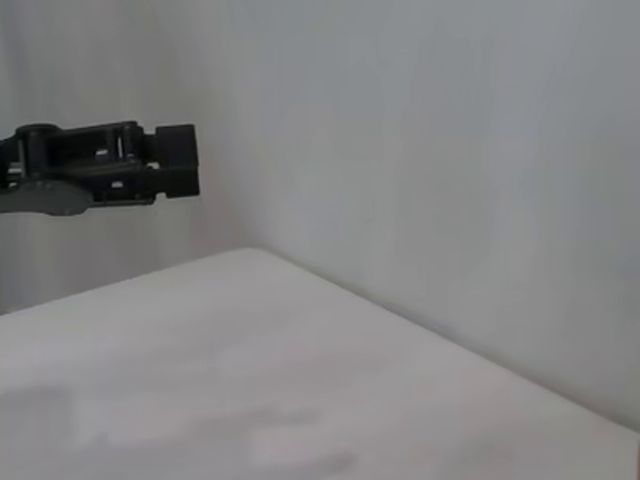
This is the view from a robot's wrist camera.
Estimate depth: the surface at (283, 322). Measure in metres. 0.765 metres
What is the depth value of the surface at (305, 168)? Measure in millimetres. 824 millimetres
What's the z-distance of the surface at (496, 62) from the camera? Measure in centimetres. 61.4 centimetres
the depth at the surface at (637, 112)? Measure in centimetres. 53.8 centimetres
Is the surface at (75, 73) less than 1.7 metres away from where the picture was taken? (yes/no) Yes
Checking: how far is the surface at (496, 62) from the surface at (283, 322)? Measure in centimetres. 27.6 centimetres
